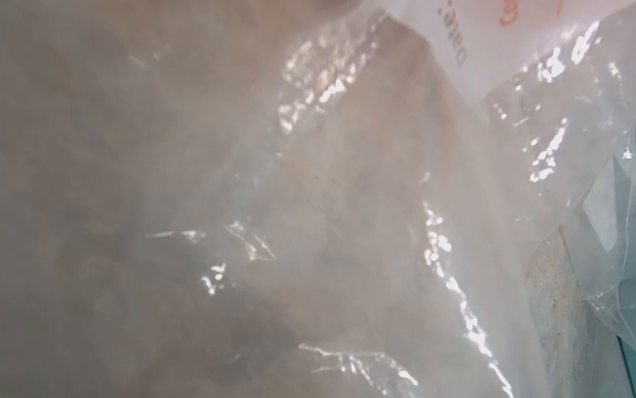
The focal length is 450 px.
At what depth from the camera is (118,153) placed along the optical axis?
0.07 m

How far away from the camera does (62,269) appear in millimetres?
76

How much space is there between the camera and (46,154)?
71 mm

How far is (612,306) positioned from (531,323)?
0.11m

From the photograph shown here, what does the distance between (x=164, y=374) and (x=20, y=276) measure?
0.03 metres

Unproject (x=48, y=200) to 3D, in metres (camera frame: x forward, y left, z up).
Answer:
(0.072, 0.041, 0.000)

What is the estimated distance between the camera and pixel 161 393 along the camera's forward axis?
91 millimetres

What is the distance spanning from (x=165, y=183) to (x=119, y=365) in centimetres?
3.3

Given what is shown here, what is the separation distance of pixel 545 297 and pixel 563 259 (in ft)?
0.10

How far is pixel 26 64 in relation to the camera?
0.223ft

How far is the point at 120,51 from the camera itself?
0.240 feet

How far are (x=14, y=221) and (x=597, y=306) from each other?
32.8 centimetres

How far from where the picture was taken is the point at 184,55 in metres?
0.08

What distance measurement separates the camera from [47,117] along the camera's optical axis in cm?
7.0

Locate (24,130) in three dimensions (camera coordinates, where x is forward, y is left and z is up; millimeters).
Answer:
(69, 42, 9)

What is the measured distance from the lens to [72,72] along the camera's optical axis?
0.07 m

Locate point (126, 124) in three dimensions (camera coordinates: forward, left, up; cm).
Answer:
(7.5, 3.0, 1.1)
